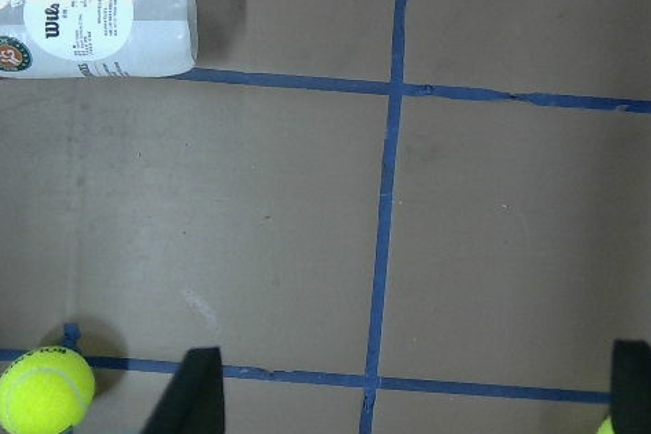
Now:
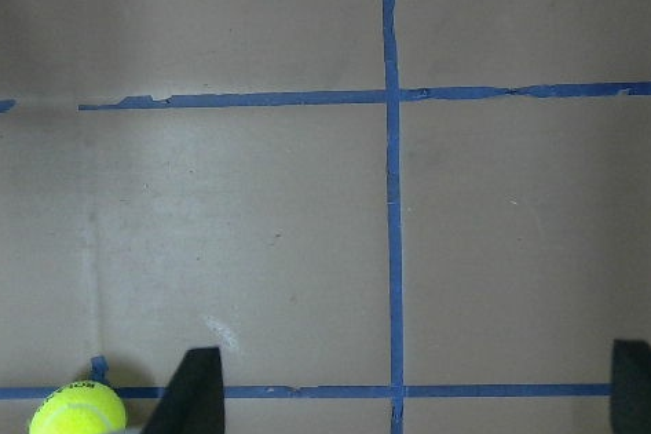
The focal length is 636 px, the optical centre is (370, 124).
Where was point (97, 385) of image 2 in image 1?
[68, 351]
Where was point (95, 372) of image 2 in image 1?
[67, 338]
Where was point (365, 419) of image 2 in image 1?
[336, 407]
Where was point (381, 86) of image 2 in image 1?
[386, 78]
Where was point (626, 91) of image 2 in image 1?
[624, 107]
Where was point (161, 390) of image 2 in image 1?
[133, 362]
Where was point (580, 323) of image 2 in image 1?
[556, 329]
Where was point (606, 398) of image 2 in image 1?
[573, 406]
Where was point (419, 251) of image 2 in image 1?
[406, 245]
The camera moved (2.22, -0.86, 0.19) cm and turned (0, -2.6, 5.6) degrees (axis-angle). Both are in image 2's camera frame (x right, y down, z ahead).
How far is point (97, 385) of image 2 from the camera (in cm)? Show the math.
In image 1: (68, 351)
Lens distortion: small
Without the rotation = (68, 351) rotated by (0, 2.6, -5.6) degrees = (126, 373)
Disparity in x = 126 − 97 = 29 px
Pixels from centre = 126 − 370 = -244 px
Depth = (focal length × move right − pixels from centre × move ahead) ÷ disparity = (636 × 2.22 − (-244) × 0.19) ÷ 29 = (1411.92 − (-46.36)) ÷ 29 = 1458.28 ÷ 29 = 50.3 cm
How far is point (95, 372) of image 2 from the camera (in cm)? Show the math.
In image 1: (67, 338)
Lens distortion: small
Without the rotation = (67, 338) rotated by (0, 2.6, -5.6) degrees = (123, 360)
Disparity in x = 123 − 95 = 28 px
Pixels from centre = 123 − 370 = -247 px
Depth = (focal length × move right − pixels from centre × move ahead) ÷ disparity = (636 × 2.22 − (-247) × 0.19) ÷ 28 = (1411.92 − (-46.93)) ÷ 28 = 1458.85 ÷ 28 = 52.1 cm
